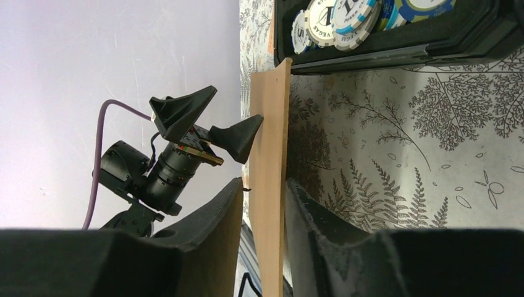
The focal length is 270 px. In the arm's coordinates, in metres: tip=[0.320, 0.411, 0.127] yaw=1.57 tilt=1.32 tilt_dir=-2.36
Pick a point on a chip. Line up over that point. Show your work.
Chip: pixel (317, 20)
Going straight down, the gripper lands at: (420, 169)
Offset right in the image ≈ -0.045 m
Offset up in the image ≈ 0.109 m
Image right, in the arm's axes = (cos(yaw), sin(yaw)) = (cos(1.57), sin(1.57)) = (0.001, 1.000)
Image up, in the arm's axes = (-sin(yaw), cos(yaw)) = (-1.000, 0.001)
Move = offset right × image right + offset up × image up = -0.045 × (0.001, 1.000) + 0.109 × (-1.000, 0.001) = (-0.109, -0.045) m
New position = tip + move = (0.320, 0.411) + (-0.109, -0.045) = (0.211, 0.366) m
Distance to move = √((-0.109)² + (-0.045)²) = 0.118 m
Already lined up (within 0.02 m)? 0.118 ≥ 0.02, so no
